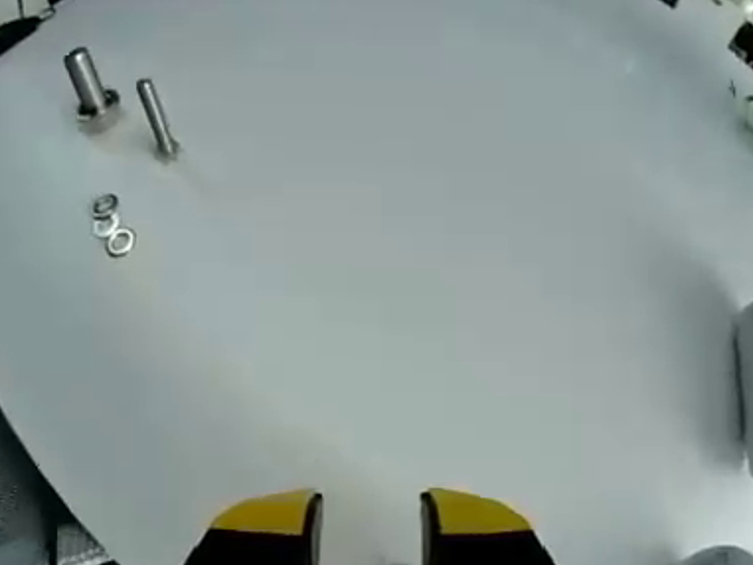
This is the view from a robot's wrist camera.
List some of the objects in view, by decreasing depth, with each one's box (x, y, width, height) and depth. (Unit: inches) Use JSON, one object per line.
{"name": "silver metal bolt", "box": [63, 47, 48, 72], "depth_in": 8.9}
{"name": "silver metal bolt", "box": [136, 79, 46, 81], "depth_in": 8.9}
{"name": "metal nut", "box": [105, 227, 31, 32], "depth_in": 8.2}

